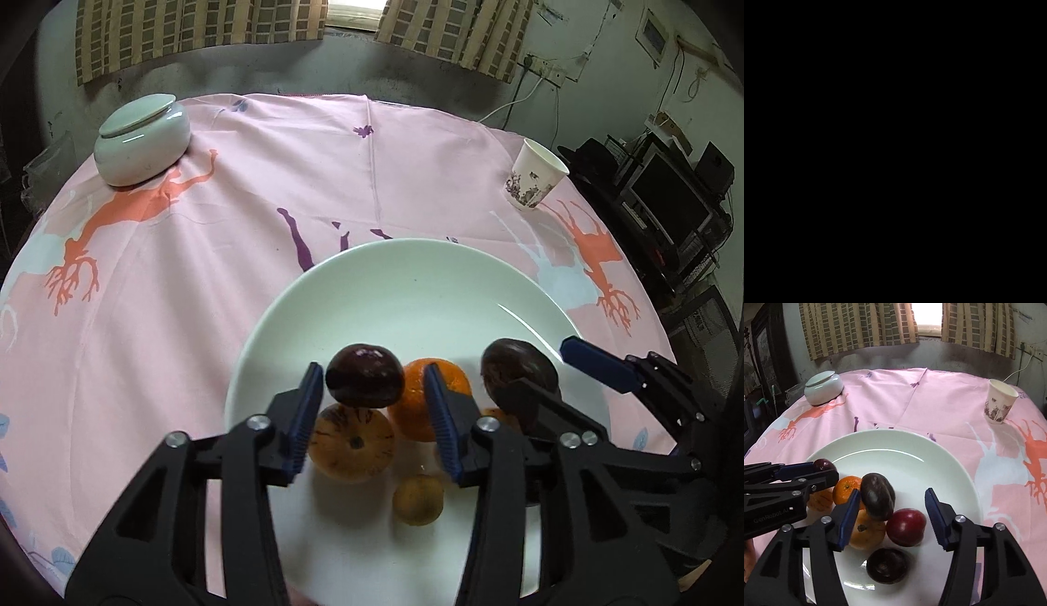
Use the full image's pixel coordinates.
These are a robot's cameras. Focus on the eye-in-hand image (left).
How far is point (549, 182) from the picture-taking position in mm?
286

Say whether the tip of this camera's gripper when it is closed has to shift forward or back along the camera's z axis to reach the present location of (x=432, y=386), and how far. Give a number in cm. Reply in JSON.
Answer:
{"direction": "back", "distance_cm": 2.7}

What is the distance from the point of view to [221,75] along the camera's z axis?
0.634 m

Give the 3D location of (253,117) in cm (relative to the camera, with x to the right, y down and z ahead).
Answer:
(-17.5, -26.3, 33.8)

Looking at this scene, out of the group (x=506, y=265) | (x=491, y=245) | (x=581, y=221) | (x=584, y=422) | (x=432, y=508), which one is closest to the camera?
(x=584, y=422)

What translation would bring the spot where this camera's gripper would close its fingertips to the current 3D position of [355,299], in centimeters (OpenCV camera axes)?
(-1.0, -3.3, 5.2)

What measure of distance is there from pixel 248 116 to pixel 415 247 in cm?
35.4

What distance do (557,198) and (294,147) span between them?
0.400 m

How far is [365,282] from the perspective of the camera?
187 mm

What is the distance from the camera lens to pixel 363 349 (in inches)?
4.60

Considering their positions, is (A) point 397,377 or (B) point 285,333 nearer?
(A) point 397,377

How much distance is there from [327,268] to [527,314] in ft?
0.523

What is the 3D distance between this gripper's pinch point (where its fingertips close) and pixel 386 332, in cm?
5.7

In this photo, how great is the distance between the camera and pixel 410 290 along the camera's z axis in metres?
0.200

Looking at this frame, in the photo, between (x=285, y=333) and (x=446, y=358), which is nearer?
(x=285, y=333)

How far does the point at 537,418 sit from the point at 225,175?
32.6 centimetres

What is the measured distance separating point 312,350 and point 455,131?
1.463 feet

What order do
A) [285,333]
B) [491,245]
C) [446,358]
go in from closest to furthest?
[285,333] < [446,358] < [491,245]

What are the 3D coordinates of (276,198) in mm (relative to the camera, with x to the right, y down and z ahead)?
(-88, -90, 244)

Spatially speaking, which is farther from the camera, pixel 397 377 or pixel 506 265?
pixel 506 265

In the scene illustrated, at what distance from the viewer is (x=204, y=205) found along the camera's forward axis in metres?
0.230

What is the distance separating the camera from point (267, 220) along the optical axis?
0.228m

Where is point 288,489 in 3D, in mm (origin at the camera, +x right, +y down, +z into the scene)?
(-43, 99, 118)

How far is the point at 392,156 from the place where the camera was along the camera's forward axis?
33.1cm

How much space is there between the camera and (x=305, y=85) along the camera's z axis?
28.92 inches

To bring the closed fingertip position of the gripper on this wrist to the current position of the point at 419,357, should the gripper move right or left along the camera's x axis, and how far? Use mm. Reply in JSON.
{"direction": "right", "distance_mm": 32}

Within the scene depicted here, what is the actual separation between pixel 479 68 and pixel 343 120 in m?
0.627
